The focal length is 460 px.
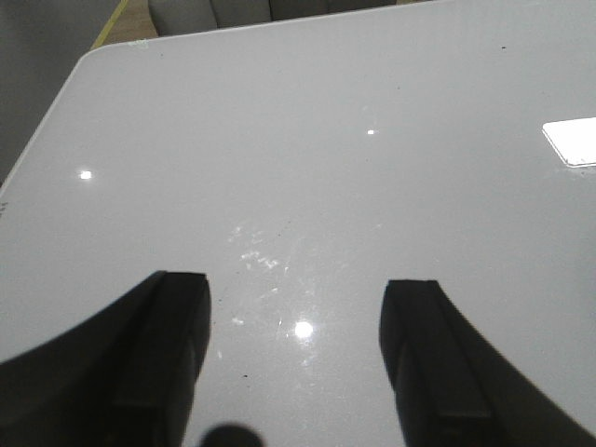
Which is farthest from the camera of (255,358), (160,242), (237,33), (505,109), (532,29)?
(237,33)

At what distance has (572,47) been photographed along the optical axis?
594 millimetres

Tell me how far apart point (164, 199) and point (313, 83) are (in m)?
0.261

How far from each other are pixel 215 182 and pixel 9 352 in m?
0.235

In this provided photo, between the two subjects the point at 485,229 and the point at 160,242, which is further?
the point at 160,242

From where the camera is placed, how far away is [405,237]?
402 millimetres

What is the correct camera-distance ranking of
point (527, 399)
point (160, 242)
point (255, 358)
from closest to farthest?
1. point (527, 399)
2. point (255, 358)
3. point (160, 242)

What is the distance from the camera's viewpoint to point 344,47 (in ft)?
2.219

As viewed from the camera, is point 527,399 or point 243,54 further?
point 243,54

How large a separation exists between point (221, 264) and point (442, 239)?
19.5cm

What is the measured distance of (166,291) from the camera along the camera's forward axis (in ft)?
0.340

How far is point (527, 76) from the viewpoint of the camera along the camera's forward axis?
559 mm

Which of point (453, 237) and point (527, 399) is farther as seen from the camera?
point (453, 237)

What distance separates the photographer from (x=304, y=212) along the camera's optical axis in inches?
17.32

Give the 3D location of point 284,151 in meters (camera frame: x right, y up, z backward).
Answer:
(-0.016, 0.058, -0.514)

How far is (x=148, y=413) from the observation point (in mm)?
76

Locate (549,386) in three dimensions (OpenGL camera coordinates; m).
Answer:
(0.163, -0.119, -0.299)

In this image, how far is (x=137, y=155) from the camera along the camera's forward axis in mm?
544

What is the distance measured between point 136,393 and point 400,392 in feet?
0.169

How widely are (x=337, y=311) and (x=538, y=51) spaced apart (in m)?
0.463

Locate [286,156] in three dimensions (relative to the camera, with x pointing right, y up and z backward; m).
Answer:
(-0.014, 0.051, -0.506)

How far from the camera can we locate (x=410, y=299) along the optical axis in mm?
102

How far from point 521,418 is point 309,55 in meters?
0.654
